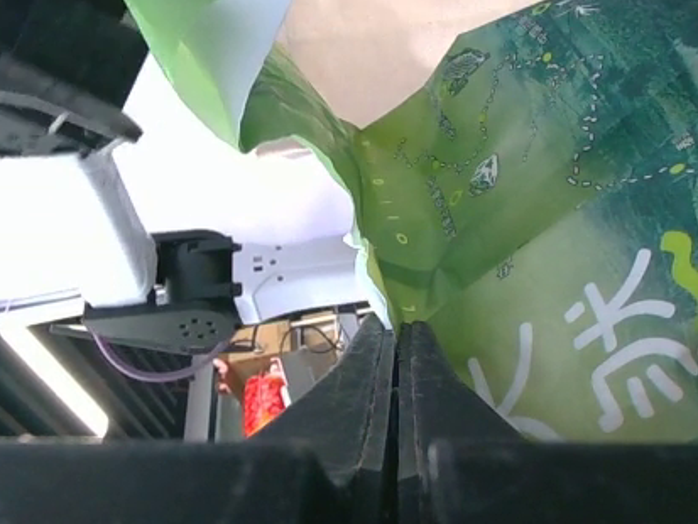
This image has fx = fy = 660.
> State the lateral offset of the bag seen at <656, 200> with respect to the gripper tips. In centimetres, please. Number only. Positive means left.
-6
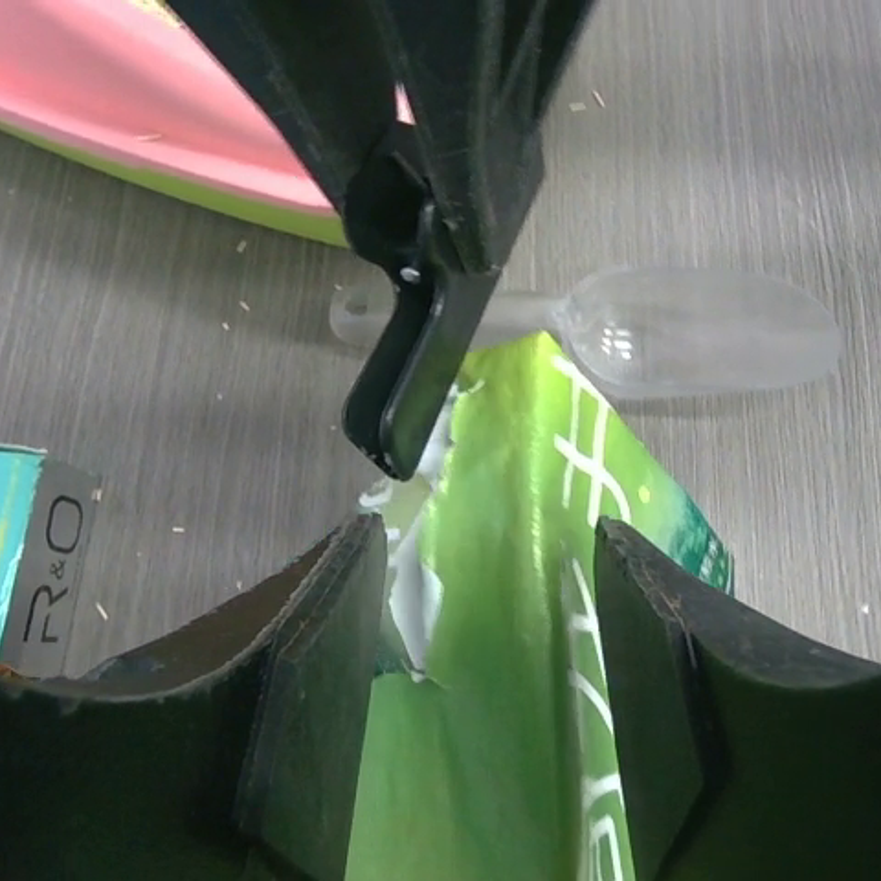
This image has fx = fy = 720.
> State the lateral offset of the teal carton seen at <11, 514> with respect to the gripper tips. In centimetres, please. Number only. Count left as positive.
19
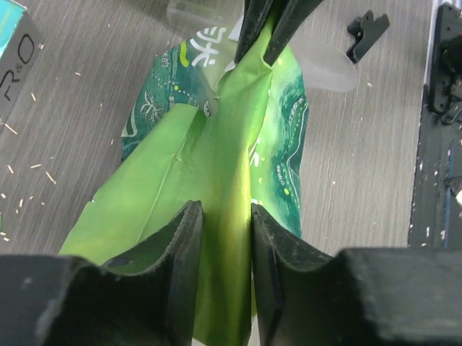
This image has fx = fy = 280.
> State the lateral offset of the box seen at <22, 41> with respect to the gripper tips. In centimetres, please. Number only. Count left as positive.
18
